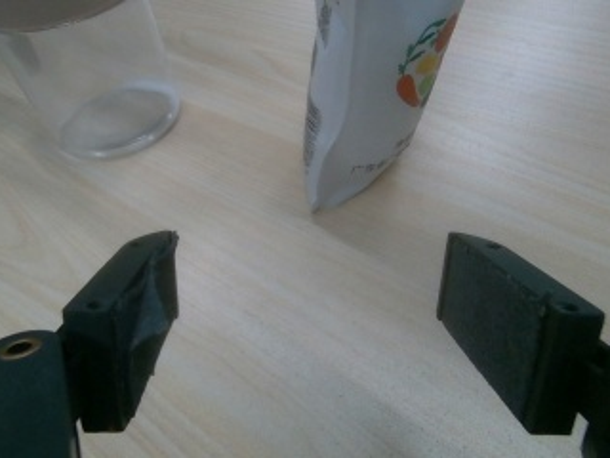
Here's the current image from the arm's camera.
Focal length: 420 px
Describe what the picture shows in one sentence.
Two dark gripper fingers are open above a light wood-grain surface, with a clear container and a pale packet with a colourful printed design standing beyond them.
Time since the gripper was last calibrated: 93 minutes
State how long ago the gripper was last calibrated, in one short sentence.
The gripper was last calibrated 93 minutes ago.
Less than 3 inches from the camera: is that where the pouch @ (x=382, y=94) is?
No
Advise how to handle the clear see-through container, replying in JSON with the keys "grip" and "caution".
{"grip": "Close the fingers gently around its sides", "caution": "Avoid squeezing hard and keep it upright, as it may crack or tip"}
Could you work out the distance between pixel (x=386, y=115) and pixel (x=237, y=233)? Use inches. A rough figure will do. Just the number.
3
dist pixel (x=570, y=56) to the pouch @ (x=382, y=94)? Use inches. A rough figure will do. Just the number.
8
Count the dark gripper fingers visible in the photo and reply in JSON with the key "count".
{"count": 2}
